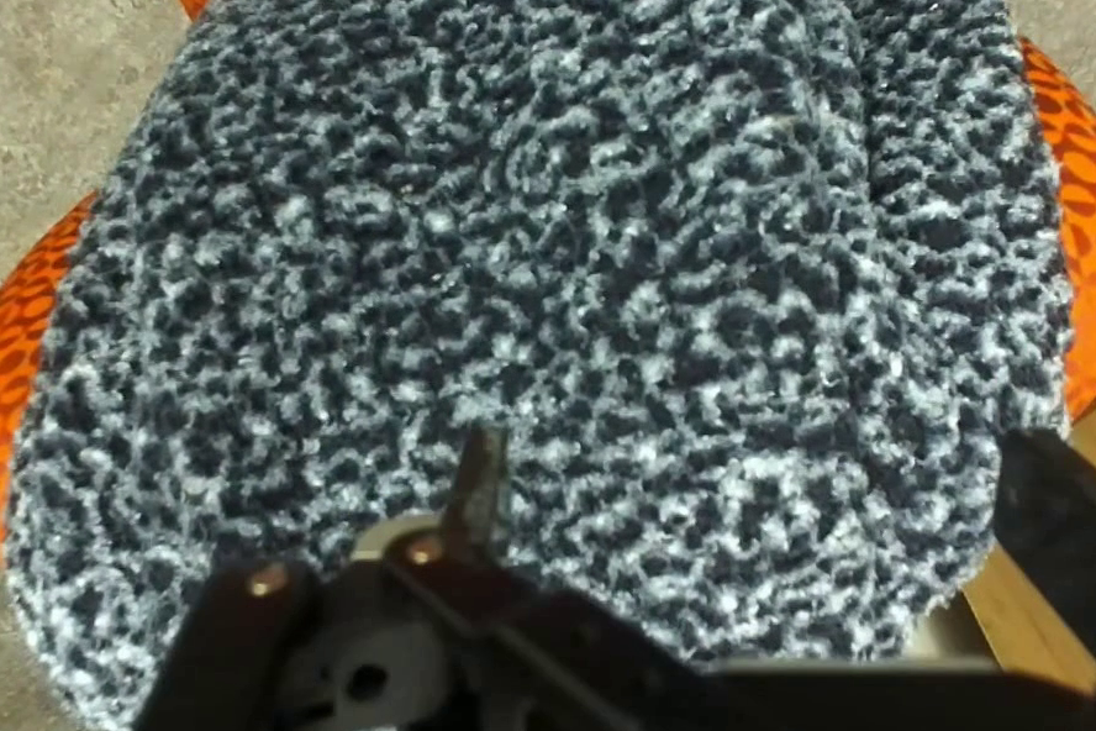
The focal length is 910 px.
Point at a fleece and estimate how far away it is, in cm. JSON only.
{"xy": [581, 204], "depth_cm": 24.5}
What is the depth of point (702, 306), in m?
0.229
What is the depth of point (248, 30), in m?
0.298
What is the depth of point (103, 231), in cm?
26.6
